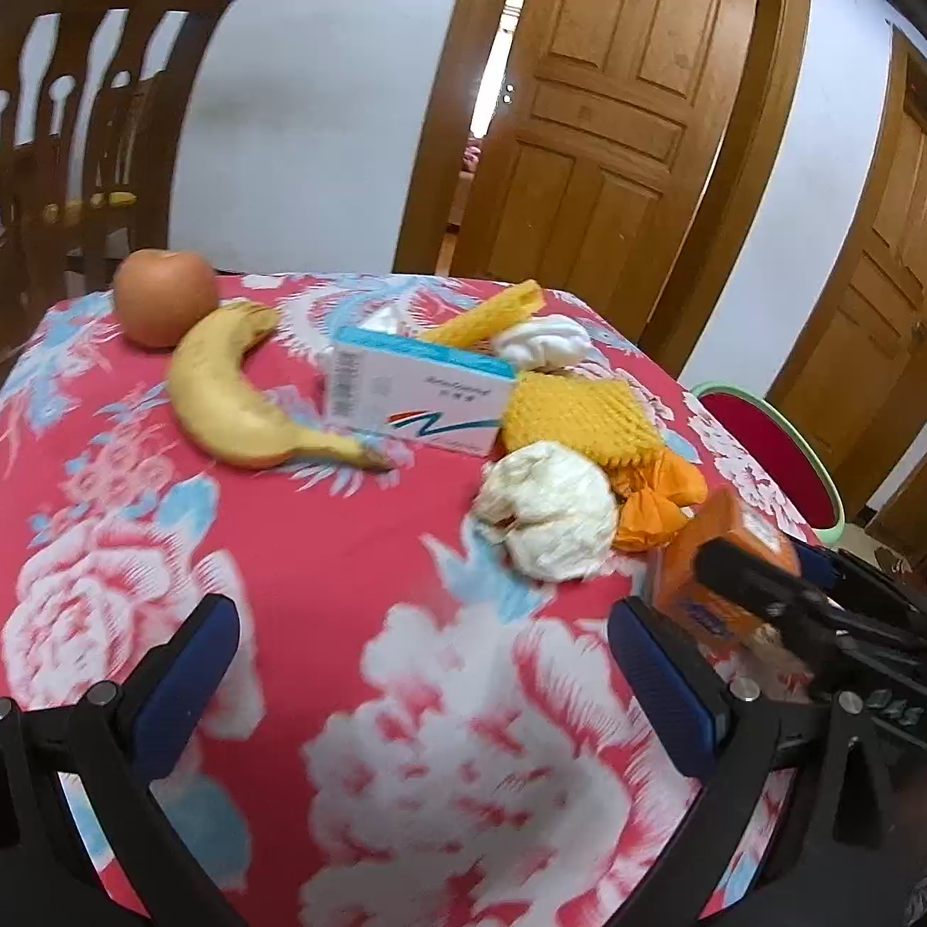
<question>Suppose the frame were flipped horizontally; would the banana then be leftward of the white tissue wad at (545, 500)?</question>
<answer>no</answer>
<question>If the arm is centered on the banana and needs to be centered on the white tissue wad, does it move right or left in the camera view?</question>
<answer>right</answer>
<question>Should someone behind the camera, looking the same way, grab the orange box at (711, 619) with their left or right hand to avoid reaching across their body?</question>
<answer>right</answer>
